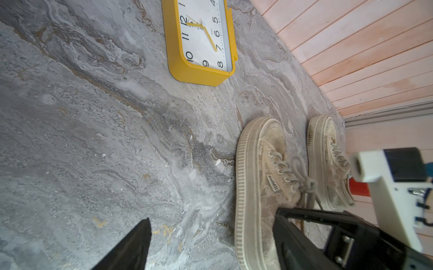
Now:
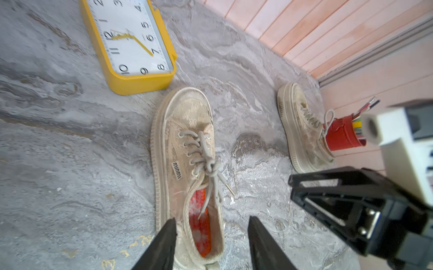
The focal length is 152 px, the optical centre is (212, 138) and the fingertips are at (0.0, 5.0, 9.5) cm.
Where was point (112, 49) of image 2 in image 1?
[184, 34]
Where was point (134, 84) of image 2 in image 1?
[194, 74]
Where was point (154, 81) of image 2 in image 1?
[212, 76]
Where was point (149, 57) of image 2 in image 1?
[213, 52]
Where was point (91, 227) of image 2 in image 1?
[123, 203]
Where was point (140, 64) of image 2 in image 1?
[203, 56]
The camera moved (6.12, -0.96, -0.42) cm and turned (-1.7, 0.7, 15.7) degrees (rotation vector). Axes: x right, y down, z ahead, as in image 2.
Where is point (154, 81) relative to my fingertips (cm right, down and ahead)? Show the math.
In image 1: (212, 76)
Lens distortion: small
Without the rotation = (212, 76) rotated by (1.7, -0.7, -15.7) degrees = (193, 73)
Disparity in x = 193 - 154 = 39 px
Pixels from centre = 193 - 212 = -19 px
Depth = (focal length * move right - pixels from centre * move ahead) / disparity = (152 * 6.12 - (-19) * (-0.42)) / 39 = (930.24 - 7.98) / 39 = 922.26 / 39 = 23.6 cm
Right of the camera ≈ -9.0 cm
Down from the camera ≈ -8.2 cm
Offset = (right, down, depth) - fingertips = (-9.0, -8.2, 23.6) - (0.0, 5.0, 9.5) = (-9.0, -13.2, 14.1) cm
If I closed now, would that point be between the fingertips? no
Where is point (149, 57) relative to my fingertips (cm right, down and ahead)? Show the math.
In image 1: (213, 52)
Lens distortion: small
Without the rotation = (213, 52) rotated by (1.7, -0.7, -15.7) degrees = (187, 49)
Disparity in x = 187 - 149 = 38 px
Pixels from centre = 187 - 212 = -25 px
Depth = (focal length * move right - pixels from centre * move ahead) / disparity = (152 * 6.12 - (-25) * (-0.42)) / 38 = (930.24 - 10.5) / 38 = 919.74 / 38 = 24.2 cm
Right of the camera ≈ -10.0 cm
Down from the camera ≈ -12.1 cm
Offset = (right, down, depth) - fingertips = (-10.0, -12.1, 24.2) - (0.0, 5.0, 9.5) = (-10.0, -17.1, 14.7) cm
If I closed now, would that point be between the fingertips? no
